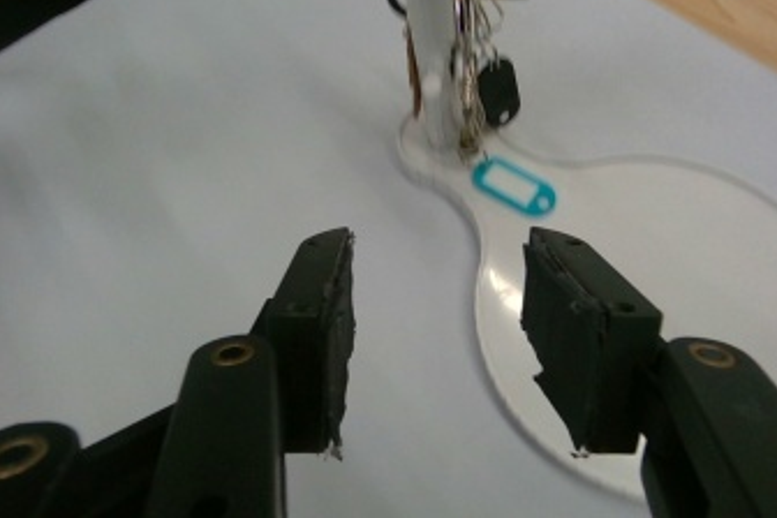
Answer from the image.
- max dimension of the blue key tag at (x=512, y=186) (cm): 5
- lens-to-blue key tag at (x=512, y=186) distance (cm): 28
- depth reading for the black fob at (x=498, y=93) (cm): 28
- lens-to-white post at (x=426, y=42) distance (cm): 22
